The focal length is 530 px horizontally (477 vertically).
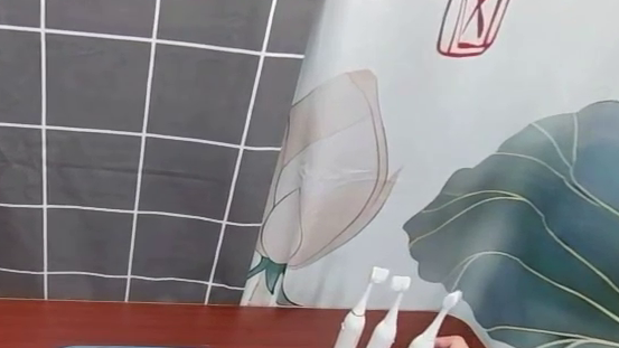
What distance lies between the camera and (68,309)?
0.723 m

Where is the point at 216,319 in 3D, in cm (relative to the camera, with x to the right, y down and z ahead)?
(-13.8, 24.9, 78.9)

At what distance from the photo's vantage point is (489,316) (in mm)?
877

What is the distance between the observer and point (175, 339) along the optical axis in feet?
2.412

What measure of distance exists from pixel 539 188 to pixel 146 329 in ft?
1.923

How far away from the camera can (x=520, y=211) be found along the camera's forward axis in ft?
2.773

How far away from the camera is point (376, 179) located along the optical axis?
0.765 m

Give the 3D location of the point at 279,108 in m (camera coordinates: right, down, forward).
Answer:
(-0.039, -0.089, 0.677)

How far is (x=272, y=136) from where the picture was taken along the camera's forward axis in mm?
691

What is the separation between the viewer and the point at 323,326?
32.33 inches

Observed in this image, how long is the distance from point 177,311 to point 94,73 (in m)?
0.424

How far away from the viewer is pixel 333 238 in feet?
2.571

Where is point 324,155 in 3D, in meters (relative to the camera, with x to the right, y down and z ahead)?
(0.017, -0.025, 0.724)

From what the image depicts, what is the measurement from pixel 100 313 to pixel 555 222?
638mm

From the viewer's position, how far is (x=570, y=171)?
0.782 metres
